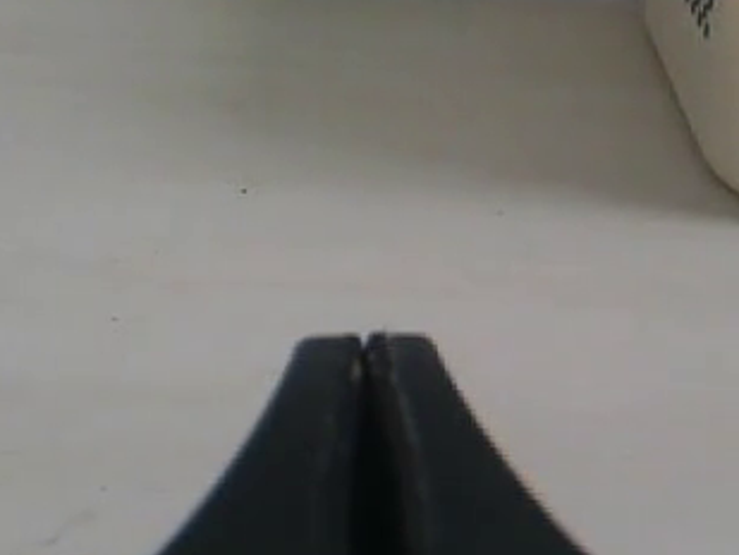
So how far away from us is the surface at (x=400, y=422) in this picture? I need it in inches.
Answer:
roughly 3.9 inches
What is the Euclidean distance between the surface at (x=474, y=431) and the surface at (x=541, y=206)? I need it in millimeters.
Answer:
roughly 409 millimeters
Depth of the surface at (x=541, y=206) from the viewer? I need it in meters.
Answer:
roughly 0.500 meters
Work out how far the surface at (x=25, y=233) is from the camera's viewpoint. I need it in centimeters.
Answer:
roughly 46.3 centimeters
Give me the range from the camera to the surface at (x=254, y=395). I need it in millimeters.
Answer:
roughly 403 millimeters
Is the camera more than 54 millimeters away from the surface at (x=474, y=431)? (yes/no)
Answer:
yes
